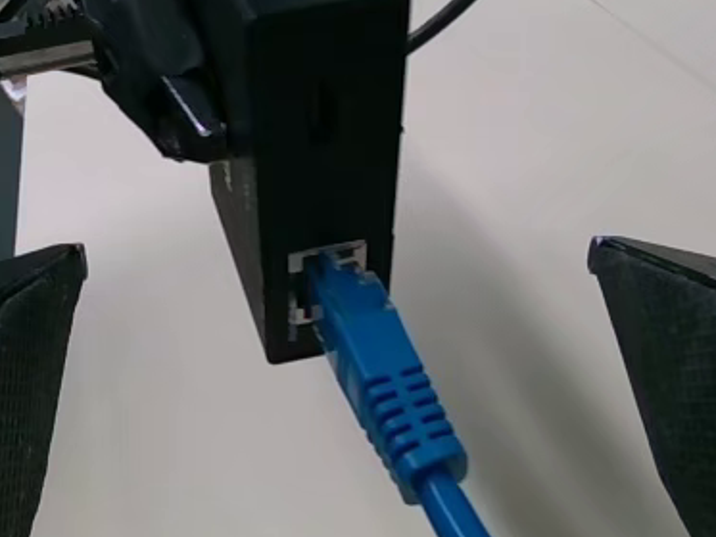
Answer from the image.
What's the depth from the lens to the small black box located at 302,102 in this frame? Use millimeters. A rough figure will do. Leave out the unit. 104
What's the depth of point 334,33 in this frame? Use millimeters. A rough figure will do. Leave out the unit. 99
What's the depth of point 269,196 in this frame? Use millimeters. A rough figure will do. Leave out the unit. 113
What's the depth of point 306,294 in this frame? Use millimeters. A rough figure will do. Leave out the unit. 126
